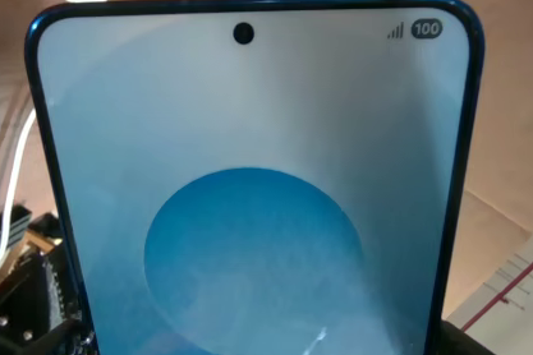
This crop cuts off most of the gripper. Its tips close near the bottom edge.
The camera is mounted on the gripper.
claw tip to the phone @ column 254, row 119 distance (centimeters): 5.2
